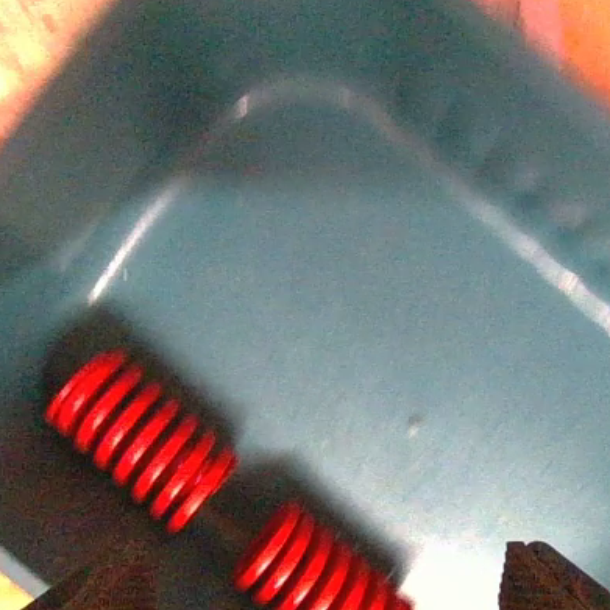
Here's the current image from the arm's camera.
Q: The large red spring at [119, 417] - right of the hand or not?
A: No.
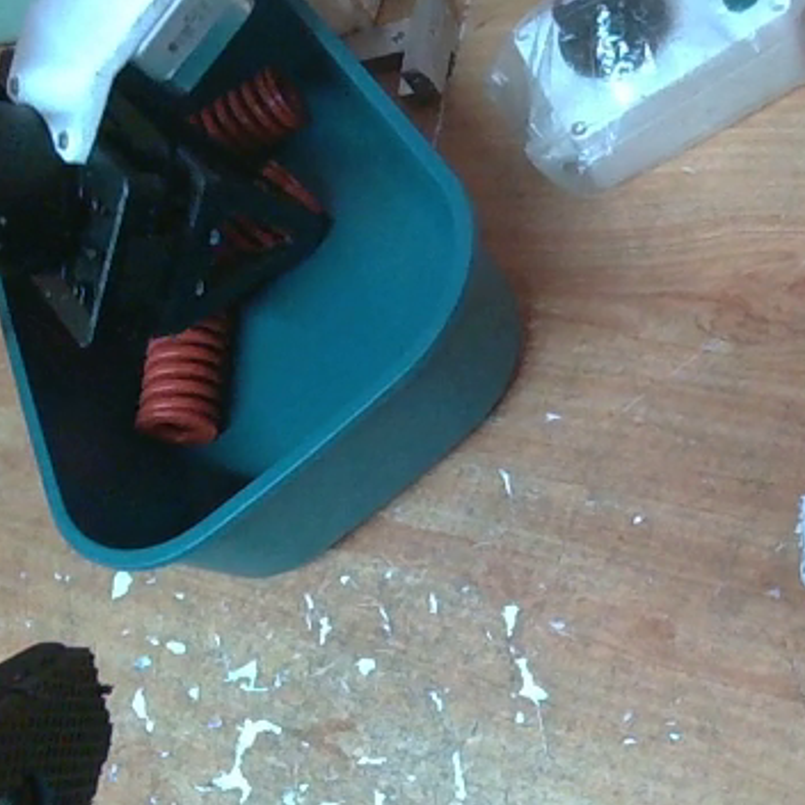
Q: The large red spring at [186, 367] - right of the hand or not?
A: No.
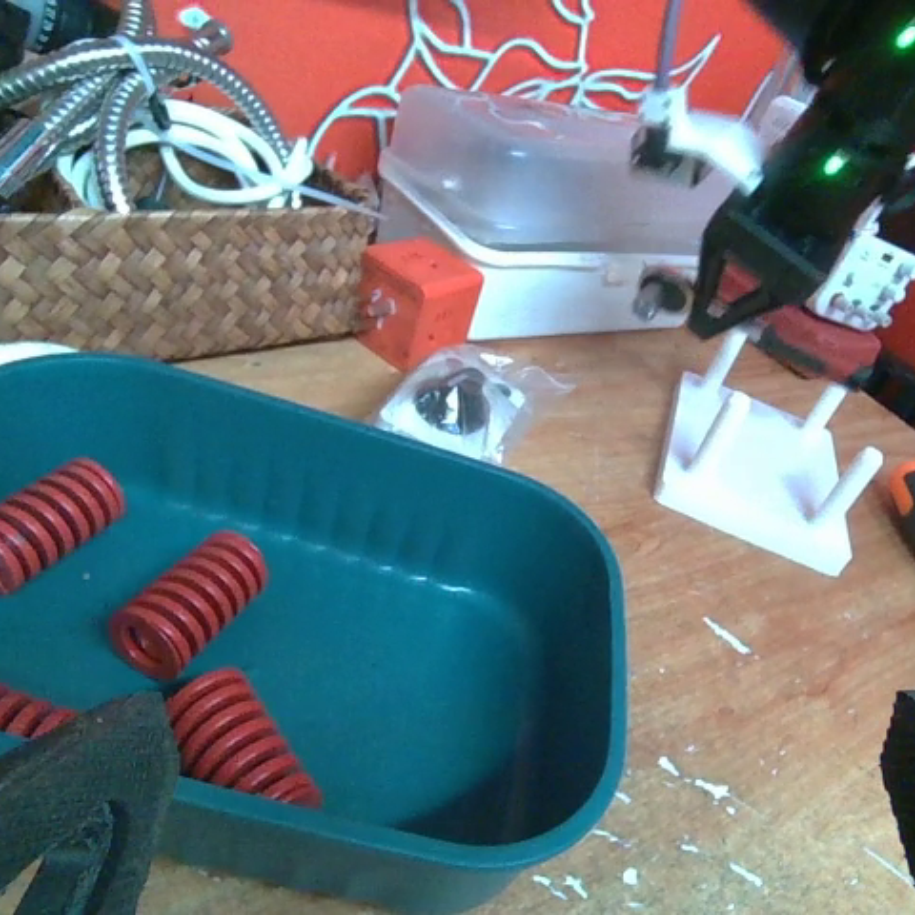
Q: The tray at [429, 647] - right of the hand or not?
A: No.
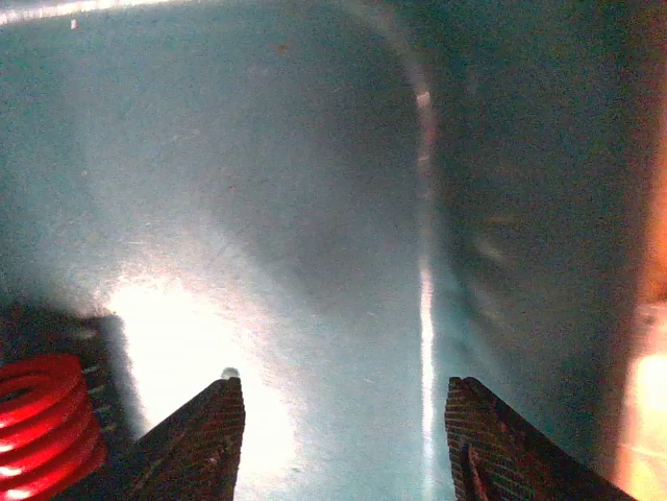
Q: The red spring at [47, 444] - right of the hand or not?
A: No.
